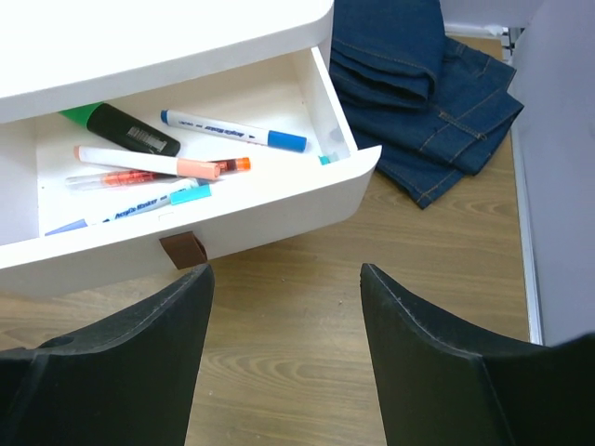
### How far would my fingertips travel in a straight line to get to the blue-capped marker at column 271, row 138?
0.168m

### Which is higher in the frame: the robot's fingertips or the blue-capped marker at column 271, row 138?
The blue-capped marker at column 271, row 138

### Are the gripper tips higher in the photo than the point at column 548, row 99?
No

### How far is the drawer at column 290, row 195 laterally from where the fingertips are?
Right 0.001m

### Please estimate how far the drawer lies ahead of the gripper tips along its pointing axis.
0.071m

